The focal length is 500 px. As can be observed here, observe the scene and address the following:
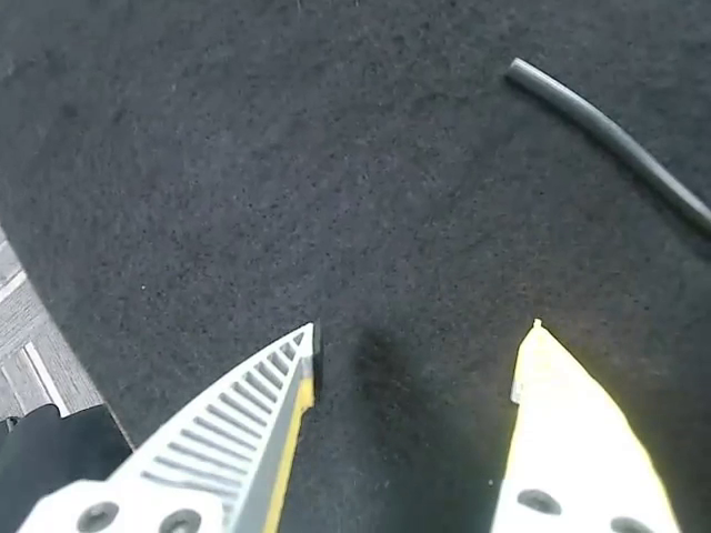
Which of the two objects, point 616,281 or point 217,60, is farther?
point 217,60

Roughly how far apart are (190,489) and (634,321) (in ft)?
0.34

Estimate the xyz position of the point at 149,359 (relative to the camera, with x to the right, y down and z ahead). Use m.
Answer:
(-0.060, 0.031, 0.157)

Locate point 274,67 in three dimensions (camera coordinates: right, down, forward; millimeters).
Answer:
(-20, -56, 147)

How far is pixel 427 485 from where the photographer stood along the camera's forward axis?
0.433 ft

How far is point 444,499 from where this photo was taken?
131 mm

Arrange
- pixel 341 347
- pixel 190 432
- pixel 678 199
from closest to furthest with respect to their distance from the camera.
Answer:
1. pixel 190 432
2. pixel 678 199
3. pixel 341 347

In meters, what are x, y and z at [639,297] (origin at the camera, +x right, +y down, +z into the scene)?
(0.069, 0.009, 0.119)

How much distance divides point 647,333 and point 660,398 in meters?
0.01

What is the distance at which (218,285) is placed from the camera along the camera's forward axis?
0.494 ft

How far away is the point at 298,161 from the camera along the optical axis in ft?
0.47

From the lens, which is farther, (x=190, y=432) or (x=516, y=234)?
(x=516, y=234)

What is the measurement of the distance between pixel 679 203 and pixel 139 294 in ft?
0.49

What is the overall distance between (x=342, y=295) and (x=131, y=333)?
0.229ft

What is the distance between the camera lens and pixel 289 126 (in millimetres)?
145

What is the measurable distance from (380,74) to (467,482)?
4.31 inches

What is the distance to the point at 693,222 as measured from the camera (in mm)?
116

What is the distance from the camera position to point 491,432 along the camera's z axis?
0.13 m

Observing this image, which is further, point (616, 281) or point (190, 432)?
point (616, 281)

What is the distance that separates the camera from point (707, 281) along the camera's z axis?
115 mm

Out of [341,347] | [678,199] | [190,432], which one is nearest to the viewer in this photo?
[190,432]

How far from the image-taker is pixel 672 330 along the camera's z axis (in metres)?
0.12
